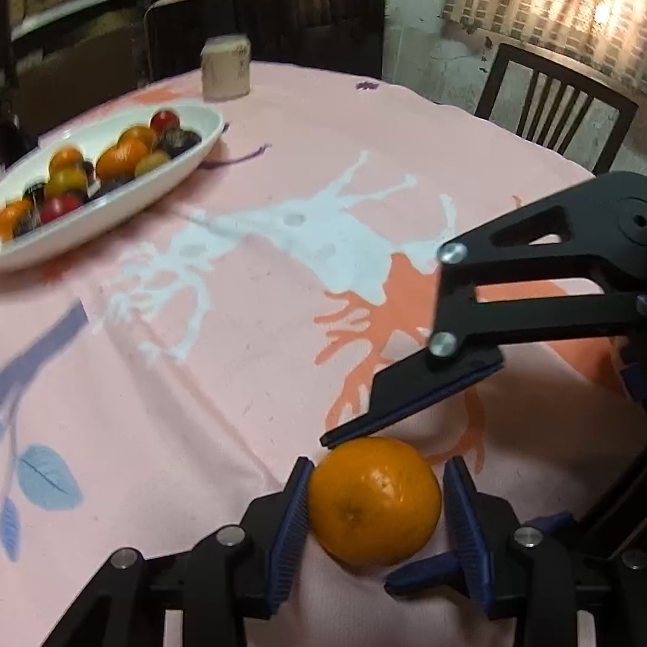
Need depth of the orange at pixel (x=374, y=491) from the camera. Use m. 0.096 metres
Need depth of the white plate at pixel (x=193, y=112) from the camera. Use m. 0.258 metres
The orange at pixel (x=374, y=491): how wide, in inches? 1.5 inches
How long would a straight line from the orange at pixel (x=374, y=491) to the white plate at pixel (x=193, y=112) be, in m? 0.370 metres
